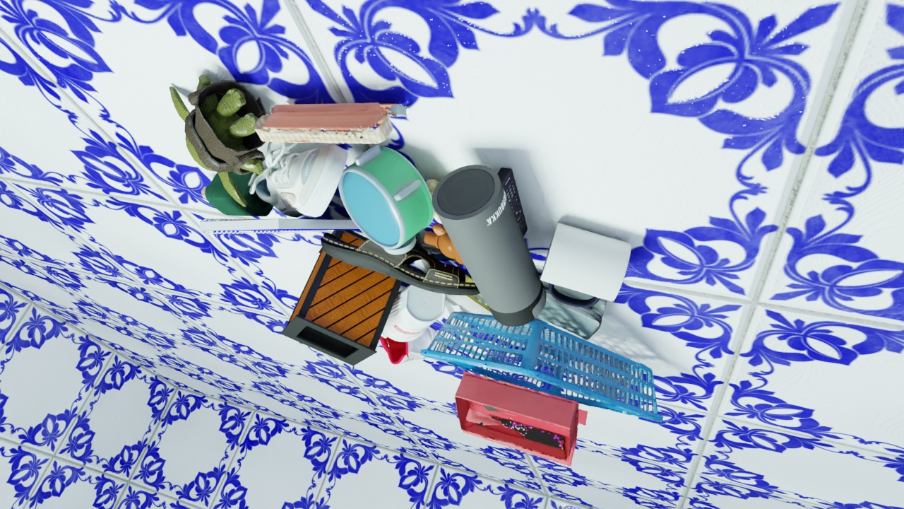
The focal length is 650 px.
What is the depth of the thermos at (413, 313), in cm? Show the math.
Opposite edges: (419, 288), (399, 342)
Actual size parallel to the image plane ≈ 10.3 cm
Apparent size = √((419 - 399)² + (342 - 288)²) = 58 px
Distance = focal length × actual size / apparent size = 650 × 10.3 / 58 = 115.4 cm
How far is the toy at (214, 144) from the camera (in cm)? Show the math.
Opposite edges: (206, 75), (251, 215)
Actual size parallel to the image plane ≈ 18.9 cm
Apparent size = √((251 - 206)² + (215 - 75)²) = 147 px
Distance = focal length × actual size / apparent size = 650 × 18.9 / 147 = 83.6 cm
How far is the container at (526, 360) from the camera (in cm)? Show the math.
Opposite edges: (421, 352), (662, 418)
Actual size parallel to the image plane ≈ 42.0 cm
Apparent size = √((662 - 421)² + (418 - 352)²) = 250 px
Distance = focal length × actual size / apparent size = 650 × 42.0 / 250 = 109.2 cm
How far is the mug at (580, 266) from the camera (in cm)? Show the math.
Opposite edges: (548, 251), (626, 273)
Actual size parallel to the image plane ≈ 10.6 cm
Apparent size = √((626 - 548)² + (273 - 251)²) = 81 px
Distance = focal length × actual size / apparent size = 650 × 10.6 / 81 = 85.1 cm
